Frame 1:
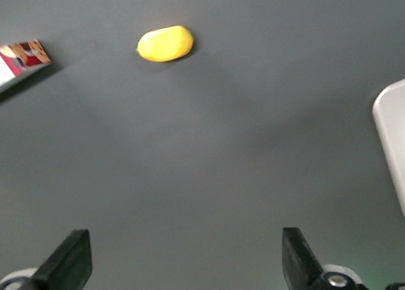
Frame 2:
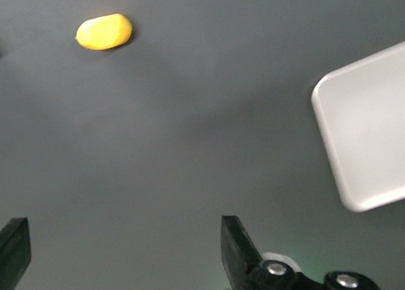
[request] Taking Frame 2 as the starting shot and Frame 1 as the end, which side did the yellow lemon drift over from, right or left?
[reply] left
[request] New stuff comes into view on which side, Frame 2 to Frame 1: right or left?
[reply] left
